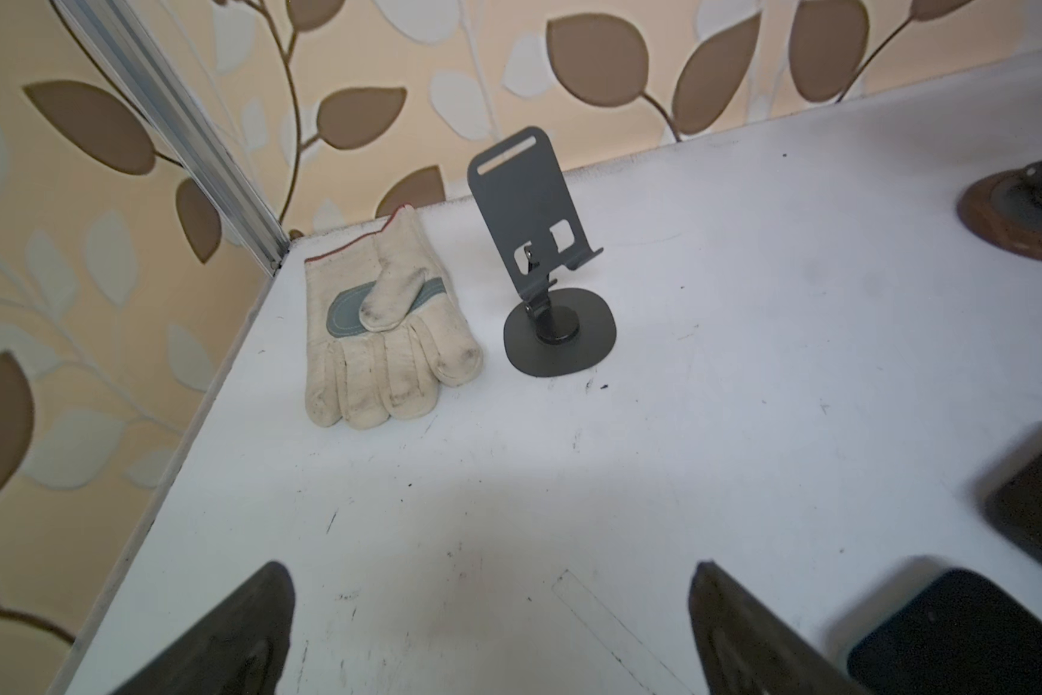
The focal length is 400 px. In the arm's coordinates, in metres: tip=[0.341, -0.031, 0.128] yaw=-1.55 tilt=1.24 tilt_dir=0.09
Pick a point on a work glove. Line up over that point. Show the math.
Work glove: pixel (383, 334)
Spot straight below the gripper: (546, 669)
Gap right in the picture ≈ -0.110 m
Gap up in the picture ≈ 0.208 m
Picture right, in the arm's axes = (cos(yaw), sin(yaw)) = (cos(-1.55), sin(-1.55)) = (0.021, -1.000)
Picture up, in the arm's axes = (-sin(yaw), cos(yaw)) = (1.000, 0.021)
Move = gap right * picture right + gap up * picture up = -0.110 * (0.021, -1.000) + 0.208 * (1.000, 0.021) = (0.206, 0.114) m
Target = tip + move = (0.341, -0.031) + (0.206, 0.114) = (0.547, 0.083) m
Distance to move = sqrt(0.206^2 + 0.114^2) = 0.235 m
Lined up before moving (within 0.02 m)? 0.235 >= 0.02, so no
